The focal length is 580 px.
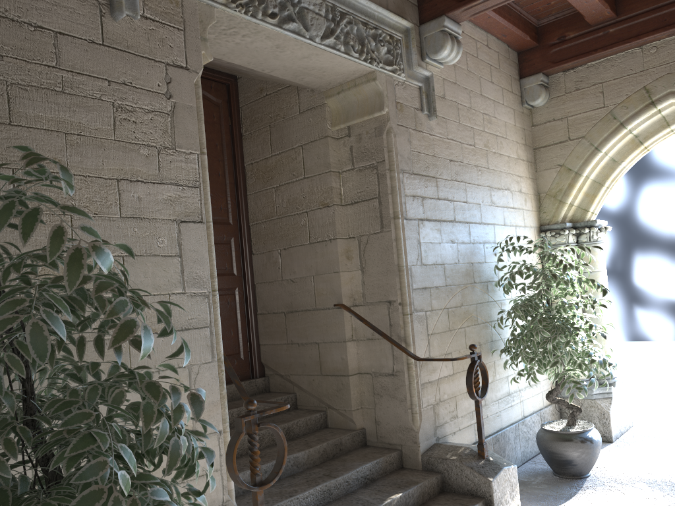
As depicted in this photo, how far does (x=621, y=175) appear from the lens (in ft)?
15.1

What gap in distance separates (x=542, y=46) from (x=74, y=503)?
4768mm

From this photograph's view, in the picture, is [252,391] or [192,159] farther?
[252,391]

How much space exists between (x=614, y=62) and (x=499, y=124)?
0.99m

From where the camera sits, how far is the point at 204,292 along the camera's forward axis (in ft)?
7.38

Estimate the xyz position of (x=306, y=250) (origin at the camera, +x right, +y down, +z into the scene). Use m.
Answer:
(-0.19, -0.18, 3.63)

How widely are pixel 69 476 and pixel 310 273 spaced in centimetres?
250

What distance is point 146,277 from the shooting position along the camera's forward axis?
6.78 ft

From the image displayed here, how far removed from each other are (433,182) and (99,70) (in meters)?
2.13

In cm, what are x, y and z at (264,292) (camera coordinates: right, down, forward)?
(-49, 8, 390)

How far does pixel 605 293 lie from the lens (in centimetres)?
362

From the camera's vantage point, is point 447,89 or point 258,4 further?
point 447,89

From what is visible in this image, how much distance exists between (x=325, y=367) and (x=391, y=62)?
1832mm

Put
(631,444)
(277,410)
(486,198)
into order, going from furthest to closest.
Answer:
1. (631,444)
2. (486,198)
3. (277,410)

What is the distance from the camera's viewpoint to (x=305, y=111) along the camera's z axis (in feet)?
11.8

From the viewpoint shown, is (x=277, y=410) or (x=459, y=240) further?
(x=459, y=240)

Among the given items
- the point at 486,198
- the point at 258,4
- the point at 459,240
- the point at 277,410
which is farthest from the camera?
the point at 486,198

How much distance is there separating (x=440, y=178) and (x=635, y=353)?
315 inches

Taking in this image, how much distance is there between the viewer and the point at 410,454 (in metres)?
3.28

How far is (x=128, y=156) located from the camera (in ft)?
6.75

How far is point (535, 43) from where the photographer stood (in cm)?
460

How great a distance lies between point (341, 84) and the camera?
340 cm

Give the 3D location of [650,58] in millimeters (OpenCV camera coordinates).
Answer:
(2279, -1614, 4246)
